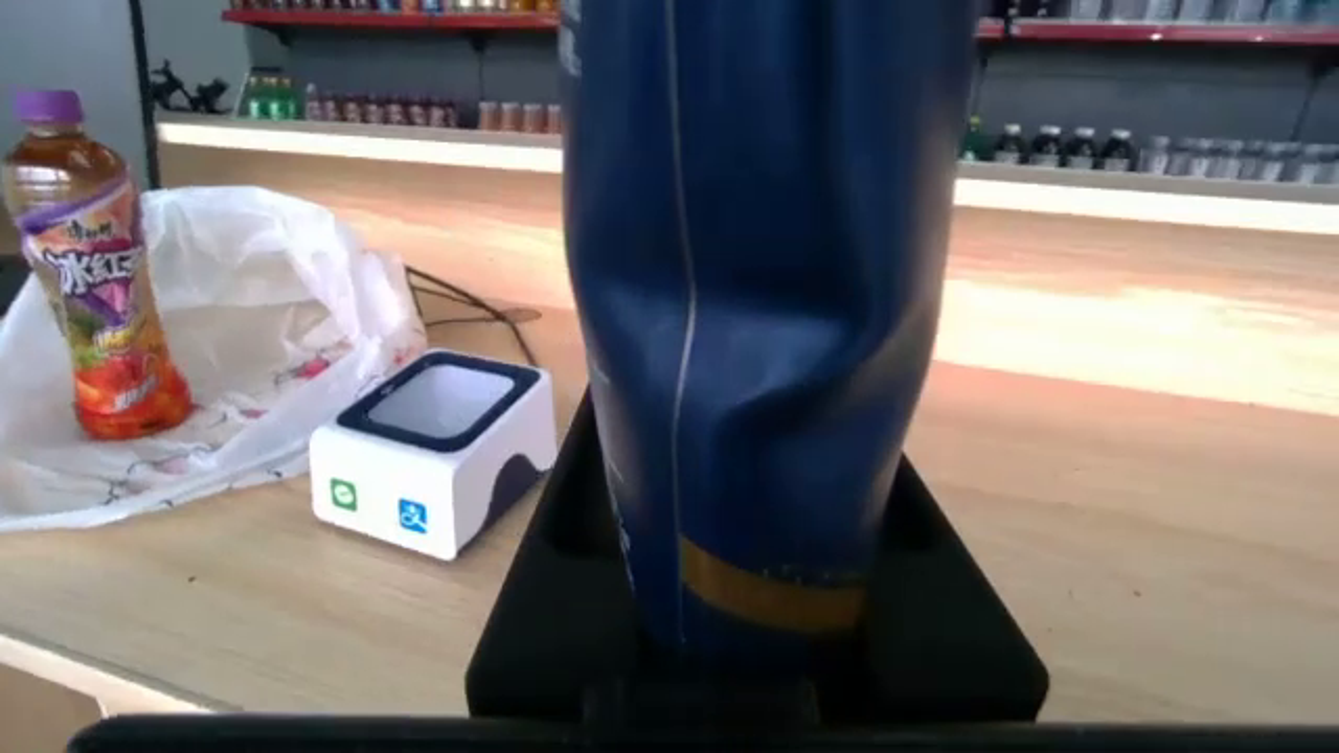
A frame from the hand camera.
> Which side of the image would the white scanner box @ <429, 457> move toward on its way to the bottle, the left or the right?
left
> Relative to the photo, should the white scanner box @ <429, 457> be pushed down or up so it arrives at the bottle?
up
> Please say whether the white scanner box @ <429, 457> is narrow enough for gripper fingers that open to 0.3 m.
yep
